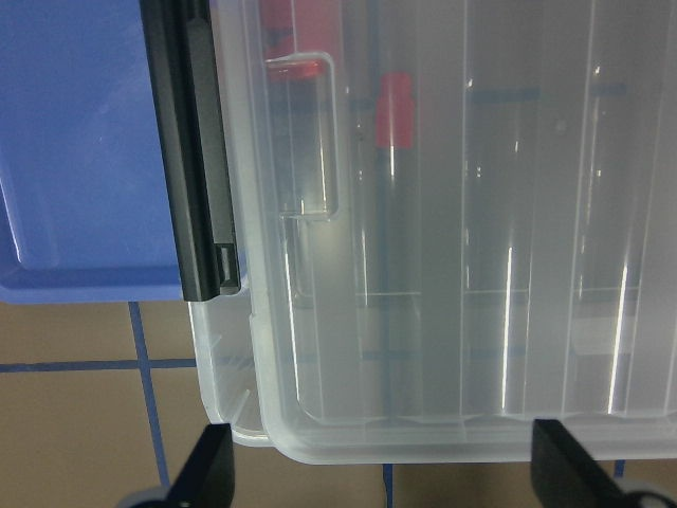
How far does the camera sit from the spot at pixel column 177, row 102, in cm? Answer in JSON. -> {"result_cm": 24.8}
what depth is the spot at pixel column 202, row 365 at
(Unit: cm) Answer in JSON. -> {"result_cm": 30.0}
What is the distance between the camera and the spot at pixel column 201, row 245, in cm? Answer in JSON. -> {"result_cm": 27.1}
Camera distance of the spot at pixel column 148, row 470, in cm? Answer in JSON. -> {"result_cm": 52.4}
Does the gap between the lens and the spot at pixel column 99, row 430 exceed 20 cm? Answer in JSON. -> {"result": true}
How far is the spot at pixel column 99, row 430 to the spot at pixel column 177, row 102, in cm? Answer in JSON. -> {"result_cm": 40.7}
